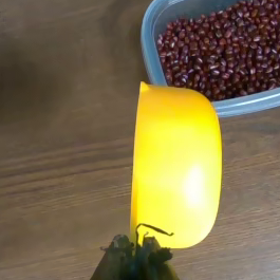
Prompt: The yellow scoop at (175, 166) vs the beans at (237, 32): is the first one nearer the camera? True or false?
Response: true

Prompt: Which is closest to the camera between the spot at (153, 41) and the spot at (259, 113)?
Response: spot at (153, 41)

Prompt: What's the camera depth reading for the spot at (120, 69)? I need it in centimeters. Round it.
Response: 36

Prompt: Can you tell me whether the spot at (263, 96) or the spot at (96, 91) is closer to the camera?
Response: spot at (263, 96)

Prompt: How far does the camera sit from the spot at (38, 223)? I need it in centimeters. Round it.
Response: 34

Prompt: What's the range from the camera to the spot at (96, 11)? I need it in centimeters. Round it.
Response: 37

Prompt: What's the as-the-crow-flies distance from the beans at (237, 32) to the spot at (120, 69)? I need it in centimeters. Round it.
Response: 12

